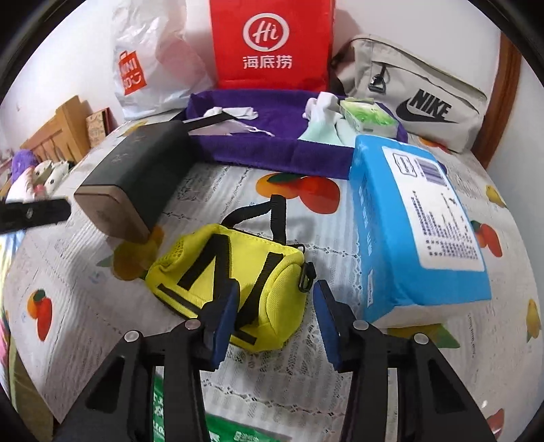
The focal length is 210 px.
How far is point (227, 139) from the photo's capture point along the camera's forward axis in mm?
203

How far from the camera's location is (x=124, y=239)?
0.547ft

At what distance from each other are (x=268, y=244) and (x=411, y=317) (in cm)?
10.4

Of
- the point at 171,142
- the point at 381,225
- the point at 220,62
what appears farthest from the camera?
the point at 220,62

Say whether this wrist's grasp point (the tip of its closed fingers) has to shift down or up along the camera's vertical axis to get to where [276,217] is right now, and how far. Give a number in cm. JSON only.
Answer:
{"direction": "up", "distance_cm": 4.6}

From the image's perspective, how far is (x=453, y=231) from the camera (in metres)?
0.101

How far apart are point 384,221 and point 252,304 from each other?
9.1cm

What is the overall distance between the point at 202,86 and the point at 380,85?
0.358m

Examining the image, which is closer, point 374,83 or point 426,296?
point 426,296

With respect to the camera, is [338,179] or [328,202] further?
[338,179]

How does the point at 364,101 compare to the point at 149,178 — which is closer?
the point at 149,178

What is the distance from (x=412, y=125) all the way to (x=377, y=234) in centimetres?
33.6

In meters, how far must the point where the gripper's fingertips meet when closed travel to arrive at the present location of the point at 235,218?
0.064

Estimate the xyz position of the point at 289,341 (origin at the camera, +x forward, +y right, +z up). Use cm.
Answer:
(12.0, 0.8, -7.0)

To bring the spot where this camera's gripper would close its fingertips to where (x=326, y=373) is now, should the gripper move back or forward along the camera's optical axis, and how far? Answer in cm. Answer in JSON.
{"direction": "back", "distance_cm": 2.3}

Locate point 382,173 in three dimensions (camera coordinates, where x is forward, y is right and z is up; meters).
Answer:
(0.132, 0.075, 0.041)

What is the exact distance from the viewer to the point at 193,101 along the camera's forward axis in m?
0.283

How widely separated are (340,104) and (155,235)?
0.878ft

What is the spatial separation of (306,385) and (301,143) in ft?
0.665

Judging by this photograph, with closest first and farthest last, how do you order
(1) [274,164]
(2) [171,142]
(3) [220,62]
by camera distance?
(2) [171,142] < (1) [274,164] < (3) [220,62]

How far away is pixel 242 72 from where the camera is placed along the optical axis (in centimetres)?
32.4

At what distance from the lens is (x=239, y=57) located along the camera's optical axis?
297 mm

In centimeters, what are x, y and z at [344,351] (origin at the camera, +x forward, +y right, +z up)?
(6.5, 2.5, -4.4)

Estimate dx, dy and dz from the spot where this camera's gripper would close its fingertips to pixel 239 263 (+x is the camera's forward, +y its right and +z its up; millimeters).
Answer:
(9, -26, 15)

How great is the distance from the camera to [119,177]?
0.419 feet

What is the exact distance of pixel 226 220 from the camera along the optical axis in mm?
163

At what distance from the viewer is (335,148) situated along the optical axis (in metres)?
0.191
